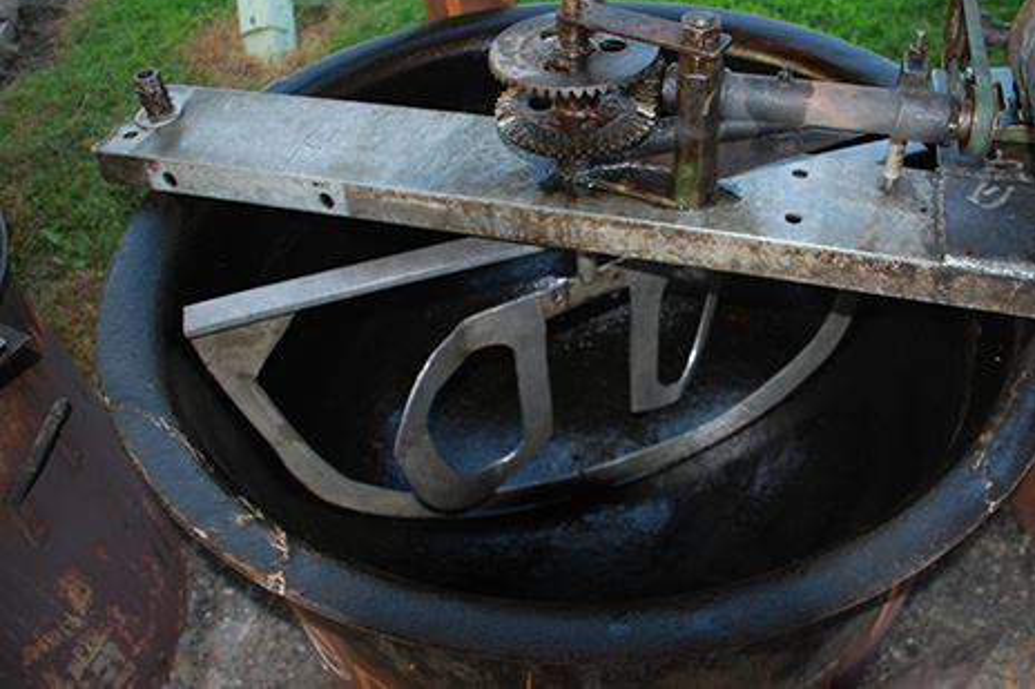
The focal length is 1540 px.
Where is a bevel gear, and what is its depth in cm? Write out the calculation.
Location: (574, 90)
Endpoints: (496, 76), (656, 103)
Size in the image = sqrt((656 - 496)^2 + (103 - 76)^2) = 162 px
Actual size ≈ 13.7 cm
Depth = focal length * actual size / size in the image = 1540 * 13.7 / 162 = 130.2 cm
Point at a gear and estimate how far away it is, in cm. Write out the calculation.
Location: (556, 81)
Endpoints: (489, 56), (647, 68)
Size in the image = sqrt((647 - 489)^2 + (68 - 56)^2) = 158 px
Actual size ≈ 13.1 cm
Depth = focal length * actual size / size in the image = 1540 * 13.1 / 158 = 127.7 cm
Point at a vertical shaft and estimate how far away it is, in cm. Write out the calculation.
Location: (697, 112)
Endpoints: (692, 208), (701, 12)
Size in the image = sqrt((701 - 692)^2 + (208 - 12)^2) = 196 px
Actual size ≈ 15.9 cm
Depth = focal length * actual size / size in the image = 1540 * 15.9 / 196 = 124.9 cm
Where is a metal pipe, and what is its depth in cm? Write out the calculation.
Location: (837, 108)
Endpoints: (665, 90), (953, 119)
Size in the image = sqrt((953 - 665)^2 + (119 - 90)^2) = 289 px
Actual size ≈ 23.6 cm
Depth = focal length * actual size / size in the image = 1540 * 23.6 / 289 = 125.8 cm
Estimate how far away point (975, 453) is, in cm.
130.8
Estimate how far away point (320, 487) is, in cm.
163.7
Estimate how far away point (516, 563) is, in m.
1.808
